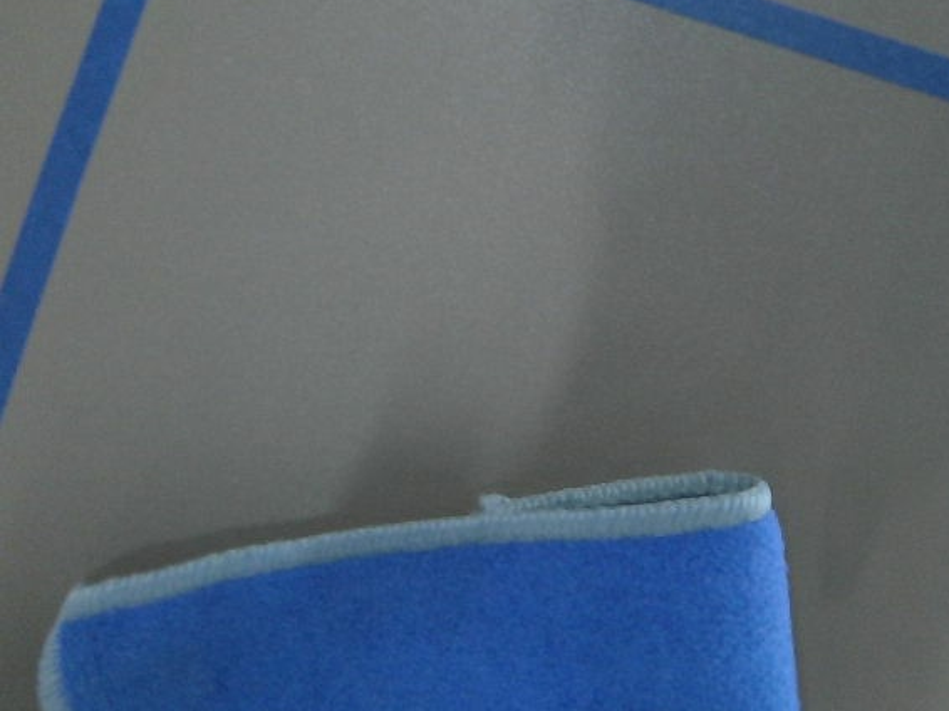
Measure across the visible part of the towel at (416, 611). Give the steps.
Actual size ~ 15.7 cm
Edge pixels: (61, 611), (788, 611)
Size in pixels = 788 - 61 = 727 px
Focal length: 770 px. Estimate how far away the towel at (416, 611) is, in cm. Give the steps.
Depth = focal length * actual size / size in pixels = 770 * 15.7 / 727 = 16.6 cm
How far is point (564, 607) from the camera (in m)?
0.164
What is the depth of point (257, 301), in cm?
18.4
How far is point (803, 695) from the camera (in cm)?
18.5
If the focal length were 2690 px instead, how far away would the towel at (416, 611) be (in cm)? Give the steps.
Depth = focal length * actual size / size in pixels = 2690 * 15.7 / 727 = 58.1 cm
